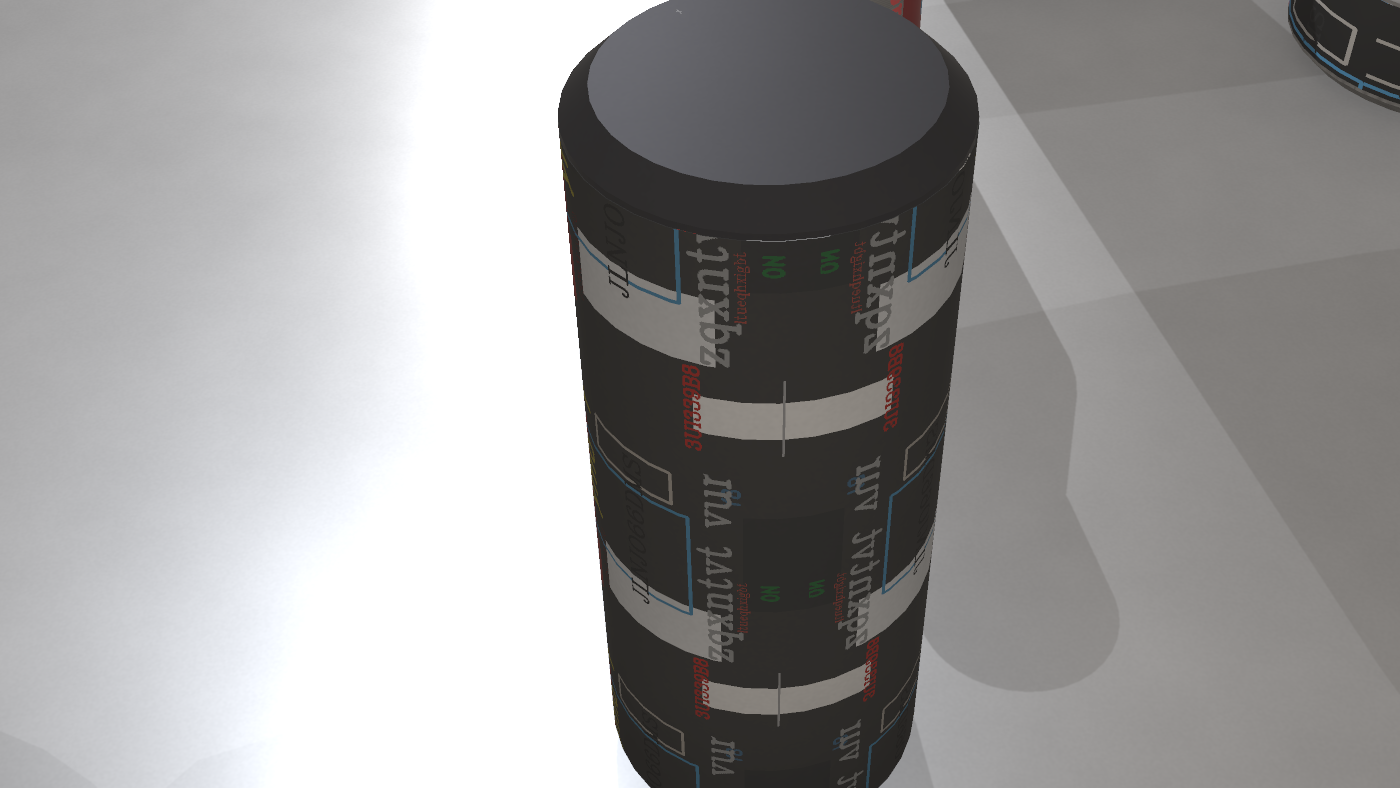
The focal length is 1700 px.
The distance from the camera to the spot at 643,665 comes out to 0.265 metres.
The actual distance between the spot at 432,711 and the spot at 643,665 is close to 0.059 metres.
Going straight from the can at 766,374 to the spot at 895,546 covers 0.046 metres.
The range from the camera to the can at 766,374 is 0.211 metres.
